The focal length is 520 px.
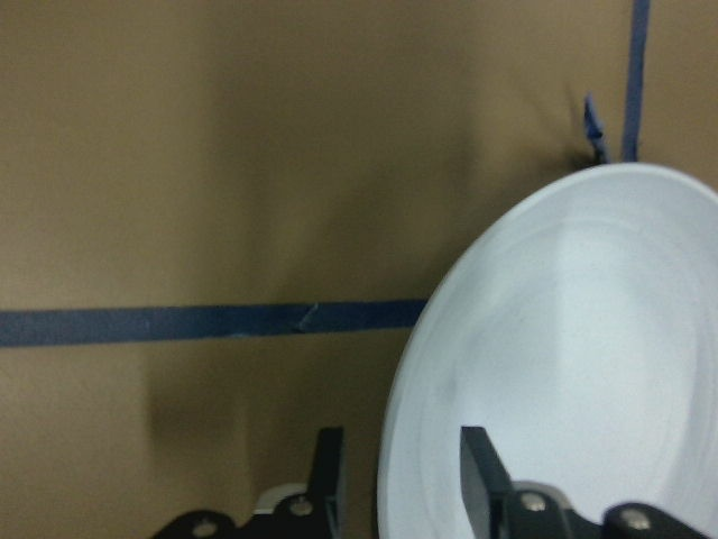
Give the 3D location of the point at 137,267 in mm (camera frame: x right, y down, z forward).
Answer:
(-66, -1, 153)

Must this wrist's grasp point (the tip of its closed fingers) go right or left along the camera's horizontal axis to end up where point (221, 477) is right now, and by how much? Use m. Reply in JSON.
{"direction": "left", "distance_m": 0.058}

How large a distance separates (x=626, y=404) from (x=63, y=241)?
0.232 meters

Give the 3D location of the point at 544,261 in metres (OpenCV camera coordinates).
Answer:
(0.071, -0.004, 0.203)

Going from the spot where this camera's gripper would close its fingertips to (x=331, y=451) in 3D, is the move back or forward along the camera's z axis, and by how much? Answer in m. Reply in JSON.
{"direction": "back", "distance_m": 0.020}

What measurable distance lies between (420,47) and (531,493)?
14.4 centimetres

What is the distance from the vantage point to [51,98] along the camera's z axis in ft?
0.463

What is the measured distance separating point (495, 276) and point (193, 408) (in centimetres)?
11.3

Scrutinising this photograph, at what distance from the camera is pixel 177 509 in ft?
0.538

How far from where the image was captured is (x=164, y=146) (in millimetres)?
153

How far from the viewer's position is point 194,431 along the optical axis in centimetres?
16.4

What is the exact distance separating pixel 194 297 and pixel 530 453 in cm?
14.8

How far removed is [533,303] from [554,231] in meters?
0.030

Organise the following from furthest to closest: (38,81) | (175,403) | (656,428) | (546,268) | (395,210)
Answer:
1. (656,428)
2. (546,268)
3. (395,210)
4. (175,403)
5. (38,81)

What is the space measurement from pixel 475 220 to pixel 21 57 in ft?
0.493

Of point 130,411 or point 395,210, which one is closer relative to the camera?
point 130,411

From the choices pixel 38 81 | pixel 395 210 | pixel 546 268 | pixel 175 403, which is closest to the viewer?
pixel 38 81

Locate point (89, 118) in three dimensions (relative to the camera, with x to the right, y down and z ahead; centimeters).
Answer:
(-7.6, -4.3, 14.5)

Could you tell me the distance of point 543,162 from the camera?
0.677 feet

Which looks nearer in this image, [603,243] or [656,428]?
[603,243]

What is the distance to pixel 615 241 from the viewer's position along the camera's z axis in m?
0.213

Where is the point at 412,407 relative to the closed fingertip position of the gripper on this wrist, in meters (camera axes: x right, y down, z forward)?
(0.005, -0.011, 0.017)

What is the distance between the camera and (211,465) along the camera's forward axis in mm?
167

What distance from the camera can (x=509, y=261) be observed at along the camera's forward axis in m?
0.193

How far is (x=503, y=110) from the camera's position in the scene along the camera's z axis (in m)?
0.197

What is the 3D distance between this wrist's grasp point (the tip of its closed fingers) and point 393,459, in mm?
12

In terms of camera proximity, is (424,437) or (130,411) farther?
(424,437)
